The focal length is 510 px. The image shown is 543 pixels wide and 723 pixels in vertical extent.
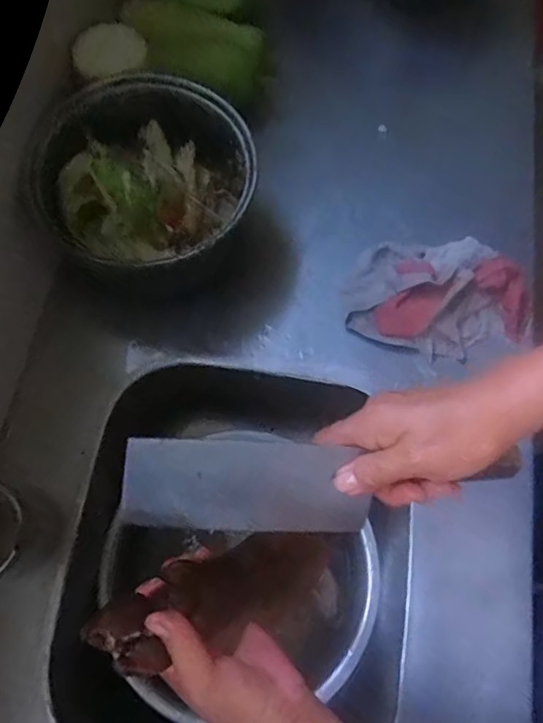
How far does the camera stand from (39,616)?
0.466 meters

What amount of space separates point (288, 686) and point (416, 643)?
0.172 metres

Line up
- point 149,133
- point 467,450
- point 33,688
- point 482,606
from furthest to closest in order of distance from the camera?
point 149,133
point 482,606
point 33,688
point 467,450

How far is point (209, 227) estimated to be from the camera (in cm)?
53.3

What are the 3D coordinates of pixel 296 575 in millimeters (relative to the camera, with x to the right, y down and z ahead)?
(28, 241, 579)

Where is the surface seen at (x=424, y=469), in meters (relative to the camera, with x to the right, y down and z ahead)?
(0.091, 0.064, 0.305)

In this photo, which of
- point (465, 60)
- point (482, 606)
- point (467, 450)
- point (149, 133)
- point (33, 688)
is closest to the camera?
point (467, 450)

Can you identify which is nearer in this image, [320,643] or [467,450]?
[467,450]

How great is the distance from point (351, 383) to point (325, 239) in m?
0.174

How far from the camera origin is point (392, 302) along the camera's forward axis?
52.6 cm

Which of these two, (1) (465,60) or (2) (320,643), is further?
(1) (465,60)

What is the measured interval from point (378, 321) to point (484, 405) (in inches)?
9.34

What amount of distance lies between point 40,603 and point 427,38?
80.3 centimetres

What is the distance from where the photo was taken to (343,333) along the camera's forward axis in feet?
1.788

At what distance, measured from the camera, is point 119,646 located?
0.302 m

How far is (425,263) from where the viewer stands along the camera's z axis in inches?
20.88

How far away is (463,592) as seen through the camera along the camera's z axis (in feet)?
1.611

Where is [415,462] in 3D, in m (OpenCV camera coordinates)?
(0.086, 0.060, 0.306)

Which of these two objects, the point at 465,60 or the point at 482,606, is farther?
the point at 465,60

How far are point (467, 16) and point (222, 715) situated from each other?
779mm

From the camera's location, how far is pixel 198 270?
1.880 feet

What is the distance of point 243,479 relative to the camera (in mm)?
339

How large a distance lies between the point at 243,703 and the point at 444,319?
0.388 m
